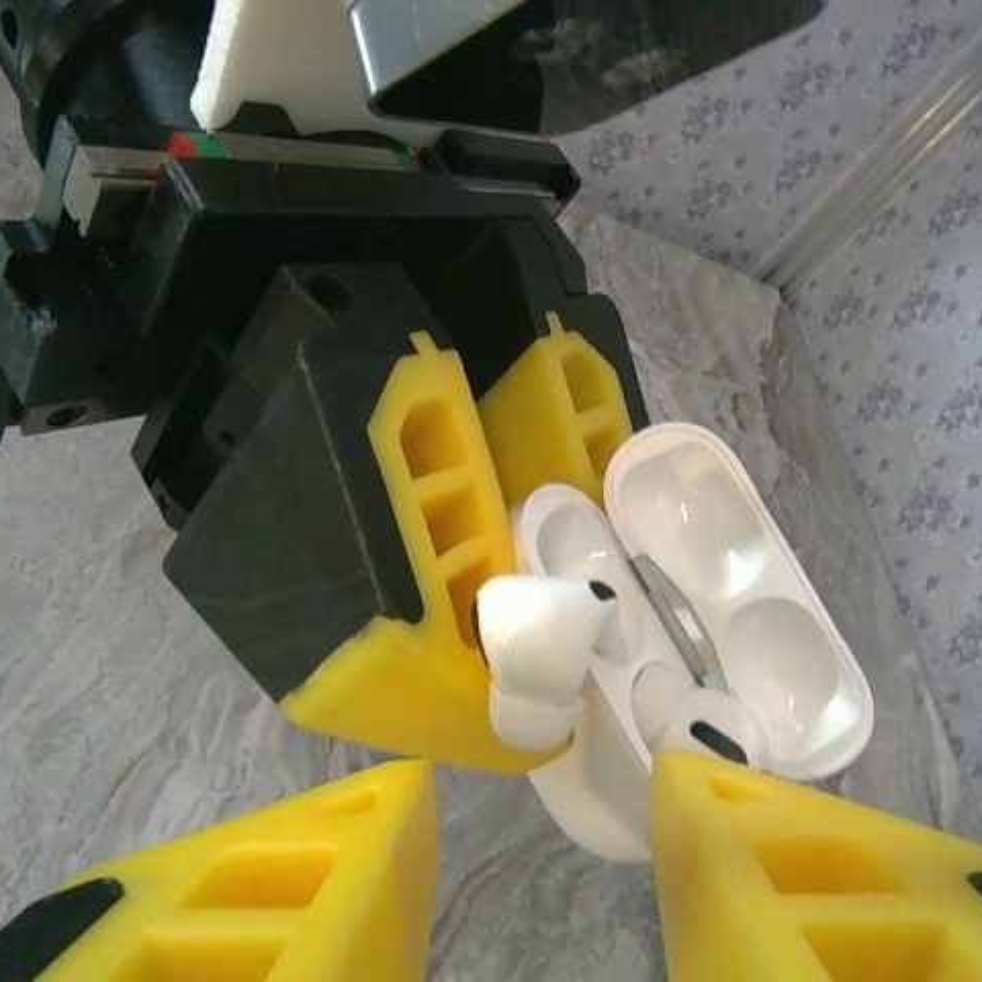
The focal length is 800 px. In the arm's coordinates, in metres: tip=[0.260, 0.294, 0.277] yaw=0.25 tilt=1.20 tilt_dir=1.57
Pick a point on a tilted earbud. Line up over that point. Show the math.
Tilted earbud: at (537, 655)
Where the gripper would land: below the image
Offset right in the image ≈ -0.006 m
Offset up in the image ≈ 0.013 m
Image right, in the arm's axes = (cos(yaw), sin(yaw)) = (cos(0.25), sin(0.25)) = (0.969, 0.247)
Image up, in the arm's axes = (-sin(yaw), cos(yaw)) = (-0.247, 0.969)
Move = offset right × image right + offset up × image up = -0.006 × (0.969, 0.247) + 0.013 × (-0.247, 0.969) = (-0.009, 0.011) m
Goal = tip + move = (0.260, 0.294) + (-0.009, 0.011) = (0.251, 0.305) m
Distance to move = √((-0.009)² + 0.011²) = 0.014 m
Lined up already (within 0.02 m)? 0.014 < 0.02, so yes
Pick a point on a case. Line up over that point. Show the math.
Case: at (600, 792)
Where the gripper would land: below the image
Offset right in the image ≈ 0.011 m
Offset up in the image ≈ 0.004 m
Image right, in the arm's axes = (cos(yaw), sin(yaw)) = (cos(0.25), sin(0.25)) = (0.969, 0.247)
Image up, in the arm's axes = (-sin(yaw), cos(yaw)) = (-0.247, 0.969)
Move = offset right × image right + offset up × image up = 0.011 × (0.969, 0.247) + 0.004 × (-0.247, 0.969) = (0.010, 0.007) m
Goal = tip + move = (0.260, 0.294) + (0.010, 0.007) = (0.270, 0.301) m
Distance to move = √(0.010² + 0.007²) = 0.012 m
Lined up already (within 0.02 m)? 0.012 < 0.02, so yes
